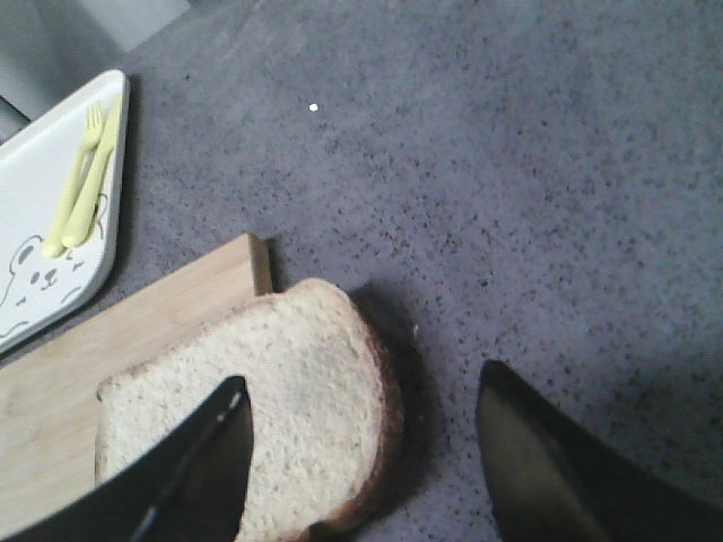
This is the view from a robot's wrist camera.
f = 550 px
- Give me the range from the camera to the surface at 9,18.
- 56.2 cm.
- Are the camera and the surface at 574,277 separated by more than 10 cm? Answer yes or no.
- Yes.
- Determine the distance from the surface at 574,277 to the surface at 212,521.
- 16.8 cm.
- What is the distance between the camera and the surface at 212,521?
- 8.8 cm.
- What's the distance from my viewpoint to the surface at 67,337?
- 33.2 cm.
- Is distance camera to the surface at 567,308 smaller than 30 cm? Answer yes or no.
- Yes.
